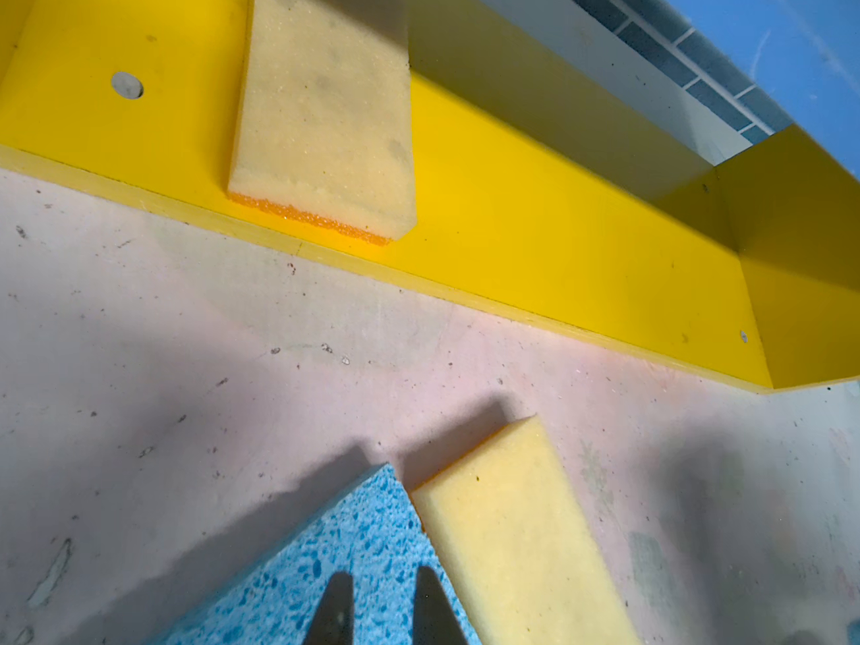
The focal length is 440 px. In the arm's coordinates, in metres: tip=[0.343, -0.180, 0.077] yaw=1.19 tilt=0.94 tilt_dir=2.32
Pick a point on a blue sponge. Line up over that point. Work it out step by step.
Blue sponge: pixel (235, 642)
Where the gripper would land: (288, 564)
Gap right in the image ≈ -0.014 m
Gap up in the image ≈ -0.017 m
Image right, in the arm's axes = (cos(yaw), sin(yaw)) = (cos(1.19), sin(1.19)) = (0.372, 0.928)
Image up, in the arm's axes = (-sin(yaw), cos(yaw)) = (-0.928, 0.372)
Move = gap right × image right + gap up × image up = -0.014 × (0.372, 0.928) + (-0.017) × (-0.928, 0.372) = (0.011, -0.019) m
Goal = tip + move = (0.343, -0.180) + (0.011, -0.019) = (0.354, -0.199) m
Length of the move = √(0.011² + (-0.019)²) = 0.022 m
Already lined up (within 0.02 m)? 0.022 ≥ 0.02, so no
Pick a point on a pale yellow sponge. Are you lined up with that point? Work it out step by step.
Pale yellow sponge: pixel (323, 147)
Where the gripper would land: (288, 564)
Gap right in the image ≈ -0.004 m
Gap up in the image ≈ 0.130 m
Image right, in the arm's axes = (cos(yaw), sin(yaw)) = (cos(1.19), sin(1.19)) = (0.372, 0.928)
Image up, in the arm's axes = (-sin(yaw), cos(yaw)) = (-0.928, 0.372)
Move = gap right × image right + gap up × image up = -0.004 × (0.372, 0.928) + 0.130 × (-0.928, 0.372) = (-0.122, 0.045) m
Goal = tip + move = (0.343, -0.180) + (-0.122, 0.045) = (0.221, -0.135) m
Length of the move = √((-0.122)² + 0.045²) = 0.130 m
Lined up (within 0.02 m)? 0.130 ≥ 0.02, so no
